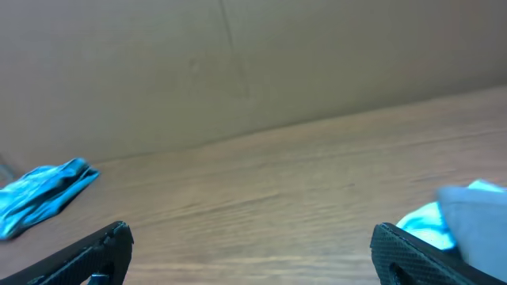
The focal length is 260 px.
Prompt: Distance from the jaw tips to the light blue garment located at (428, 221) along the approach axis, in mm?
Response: Close to 145 mm.

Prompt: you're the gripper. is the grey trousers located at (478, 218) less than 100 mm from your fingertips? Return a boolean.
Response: False

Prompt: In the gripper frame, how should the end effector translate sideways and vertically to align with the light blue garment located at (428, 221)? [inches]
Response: Move 7.5 in right and 4.8 in down.

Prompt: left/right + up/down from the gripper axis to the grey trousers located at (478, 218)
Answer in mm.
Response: Move 210 mm right and 92 mm down.

